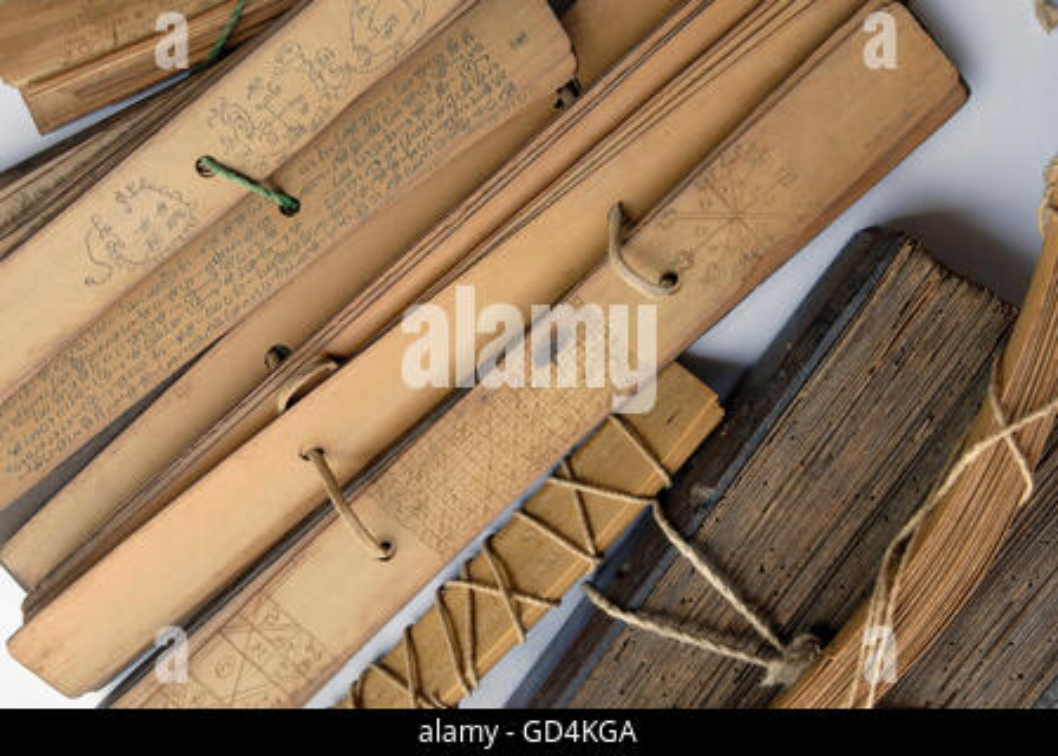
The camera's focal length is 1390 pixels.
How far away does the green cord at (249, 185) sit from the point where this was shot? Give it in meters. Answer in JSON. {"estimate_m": 0.589}
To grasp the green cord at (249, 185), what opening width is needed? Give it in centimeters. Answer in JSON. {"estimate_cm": 0.4}
